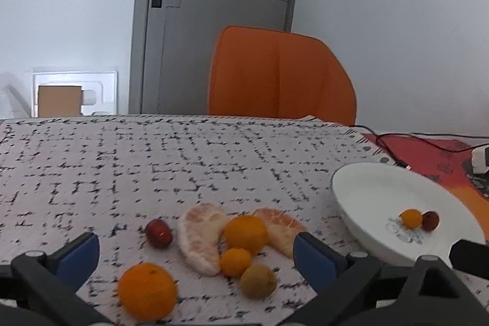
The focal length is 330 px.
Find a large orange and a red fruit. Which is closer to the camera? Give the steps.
Large orange: at (146, 288), depth ≈ 20.1 cm
Red fruit: at (158, 233), depth ≈ 27.0 cm
Depths: 20.1 < 27.0
Closer to the camera: large orange
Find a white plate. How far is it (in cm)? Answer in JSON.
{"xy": [373, 193], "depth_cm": 37.0}
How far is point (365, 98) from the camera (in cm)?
120.0
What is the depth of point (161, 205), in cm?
32.7
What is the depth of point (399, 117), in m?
1.027
